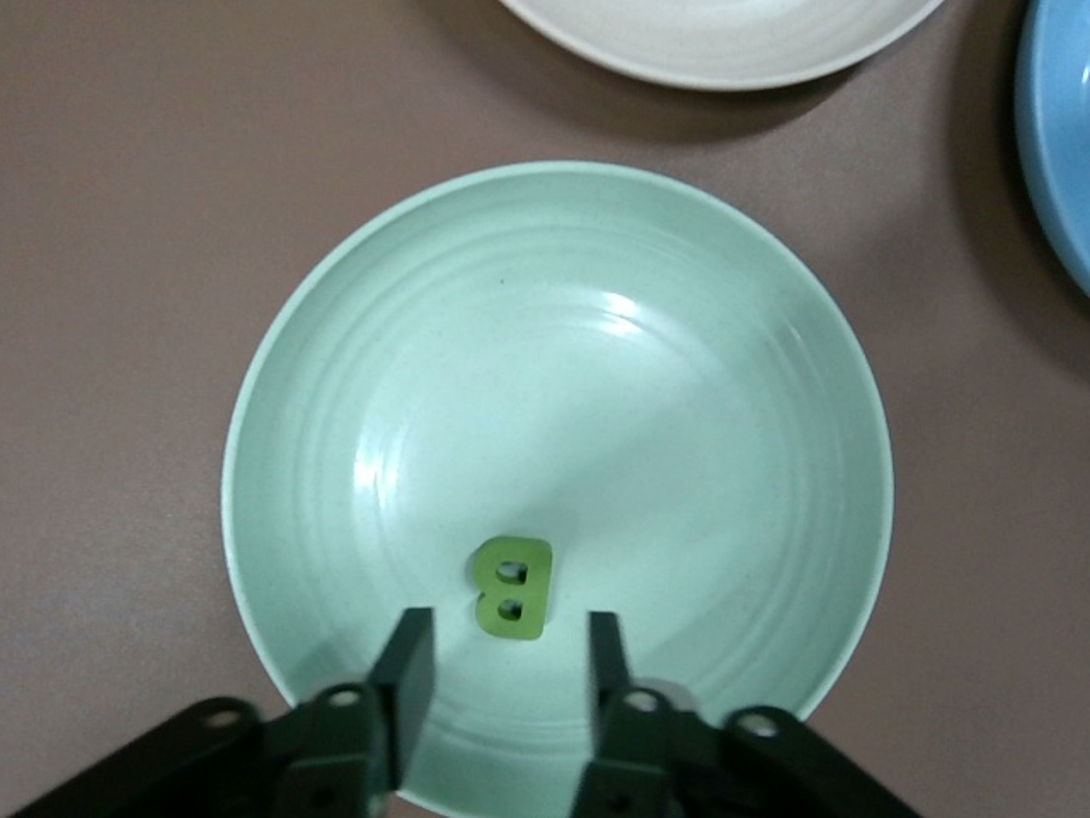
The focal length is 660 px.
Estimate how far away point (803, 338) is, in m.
0.205
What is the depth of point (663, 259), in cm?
20.8
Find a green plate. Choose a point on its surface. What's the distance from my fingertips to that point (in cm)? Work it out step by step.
Where the fingertips would meet: pixel (508, 666), depth ≈ 16.4 cm
Green plate: pixel (309, 428), depth ≈ 20.0 cm
Ahead = object depth - fingertip depth = 20.0 - 16.4 = 3.6 cm
Right of the fingertips ≈ -6.3 cm
Down from the fingertips ≈ -5.9 cm
Total distance = √(ahead² + right² + down²) = √(3.6² + (-6.3)² + (-5.9)²) = 9.4 cm
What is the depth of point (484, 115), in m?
0.212
